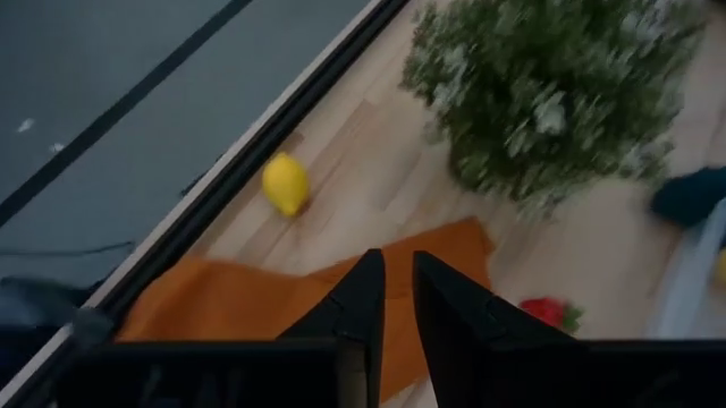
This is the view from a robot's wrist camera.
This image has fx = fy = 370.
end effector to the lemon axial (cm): 22.6
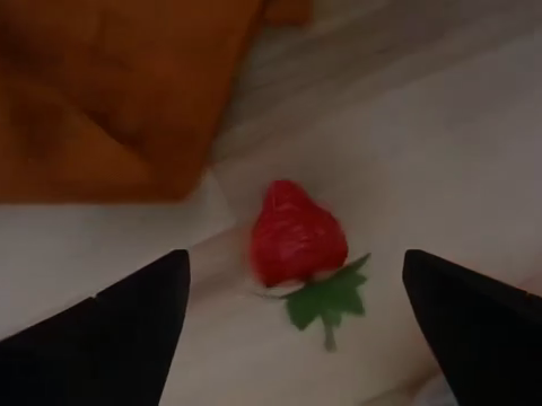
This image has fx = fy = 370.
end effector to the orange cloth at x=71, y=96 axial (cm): 1.4
